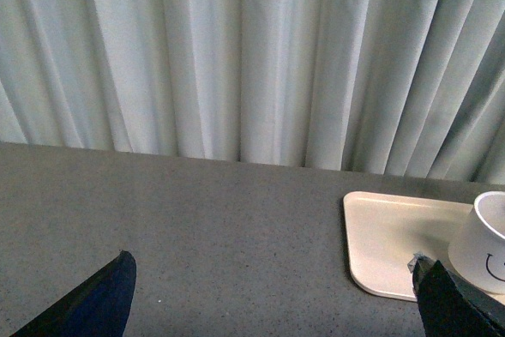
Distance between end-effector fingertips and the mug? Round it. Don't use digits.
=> Fourteen inches.
